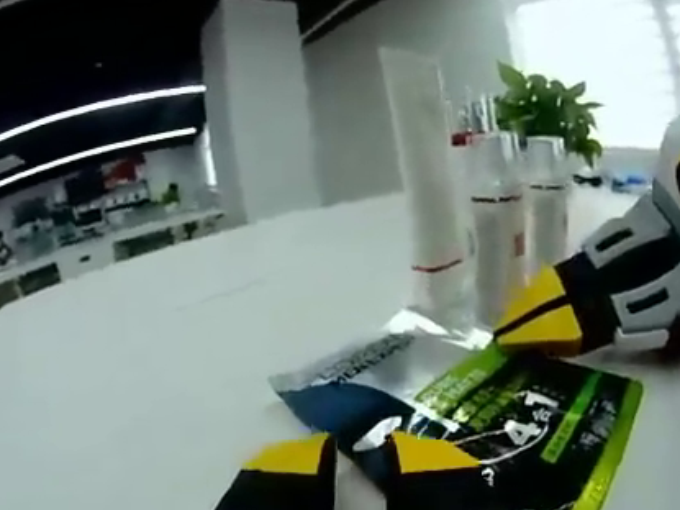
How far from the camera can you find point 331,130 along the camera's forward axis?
12.563ft

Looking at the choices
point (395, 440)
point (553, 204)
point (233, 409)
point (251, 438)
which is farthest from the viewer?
point (553, 204)

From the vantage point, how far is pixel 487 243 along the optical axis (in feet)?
0.661

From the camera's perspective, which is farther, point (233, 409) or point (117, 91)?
point (117, 91)

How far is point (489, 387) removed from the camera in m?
0.145

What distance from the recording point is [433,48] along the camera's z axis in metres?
2.531

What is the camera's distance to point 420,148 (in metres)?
0.218

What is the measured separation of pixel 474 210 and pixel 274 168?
2.748m

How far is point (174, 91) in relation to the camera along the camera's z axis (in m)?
3.942

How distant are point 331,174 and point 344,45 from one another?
1529mm

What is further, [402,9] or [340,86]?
[340,86]

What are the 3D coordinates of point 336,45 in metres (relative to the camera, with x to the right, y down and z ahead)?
(-0.059, -2.372, 3.429)

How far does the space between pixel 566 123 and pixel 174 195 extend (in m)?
5.145

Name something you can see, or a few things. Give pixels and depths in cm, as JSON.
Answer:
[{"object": "white desk", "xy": [92, 402], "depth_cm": 17.3}, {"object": "green sachet", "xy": [518, 422], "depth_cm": 11.9}]

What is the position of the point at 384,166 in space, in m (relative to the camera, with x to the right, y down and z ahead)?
(0.430, -0.873, 3.342)

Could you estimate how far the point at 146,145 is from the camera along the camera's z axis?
4.507 metres

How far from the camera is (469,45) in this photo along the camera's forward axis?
227.2 centimetres

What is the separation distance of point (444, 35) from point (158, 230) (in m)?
2.772
